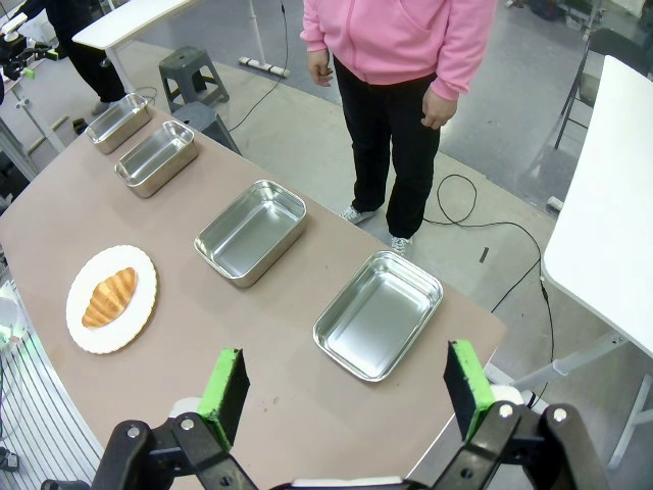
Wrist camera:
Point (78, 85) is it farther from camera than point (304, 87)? yes
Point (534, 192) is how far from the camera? ~1.60 m
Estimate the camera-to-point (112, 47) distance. ~1.23 m
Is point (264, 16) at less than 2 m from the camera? no
